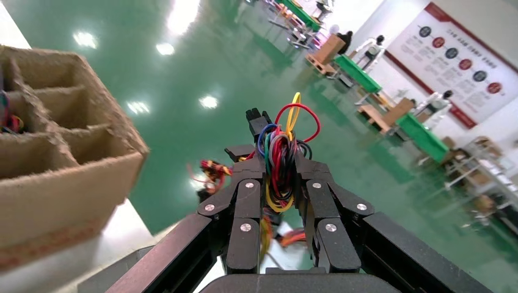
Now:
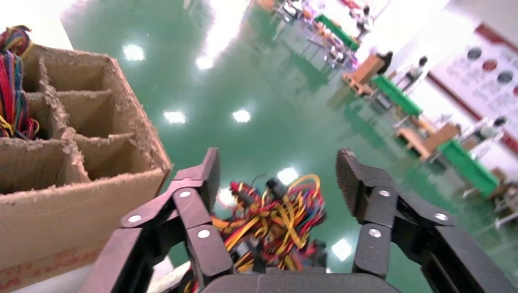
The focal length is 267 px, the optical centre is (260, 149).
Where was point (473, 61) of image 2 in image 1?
[424, 39]
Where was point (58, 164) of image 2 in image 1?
[45, 153]
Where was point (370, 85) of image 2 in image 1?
[332, 64]
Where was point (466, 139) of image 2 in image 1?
[420, 112]
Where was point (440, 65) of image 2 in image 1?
[395, 43]
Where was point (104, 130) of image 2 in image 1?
[80, 121]
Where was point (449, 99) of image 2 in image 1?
[404, 75]
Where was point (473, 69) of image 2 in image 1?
[424, 46]
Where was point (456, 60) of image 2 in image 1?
[409, 38]
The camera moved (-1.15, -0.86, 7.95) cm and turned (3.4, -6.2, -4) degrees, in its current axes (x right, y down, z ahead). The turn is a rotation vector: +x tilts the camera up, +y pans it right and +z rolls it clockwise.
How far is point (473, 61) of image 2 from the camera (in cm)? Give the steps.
In image 1: (424, 39)
Lens distortion: small
With the camera's turn undone = (424, 39) rotated by (-3.4, 6.2, 4) degrees = (470, 63)
Disparity in x = 470 − 473 = -3 px, too small to triangulate
Estimated depth ≈ 534.6 cm
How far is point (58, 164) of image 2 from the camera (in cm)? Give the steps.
In image 1: (45, 153)
Lens distortion: small
With the camera's turn undone = (45, 153) rotated by (-3.4, 6.2, 4) degrees = (88, 155)
Disparity in x = 88 − 58 = 30 px
Pixels from centre = 88 − 260 = -172 px
Depth = (focal length × move right − pixels from centre × move ahead) / disparity = (267 × (-1.15) − (-172) × 7.95) / 30 = (-307.05 − (-1367.4)) / 30 = 1060.35 / 30 = 35.3 cm
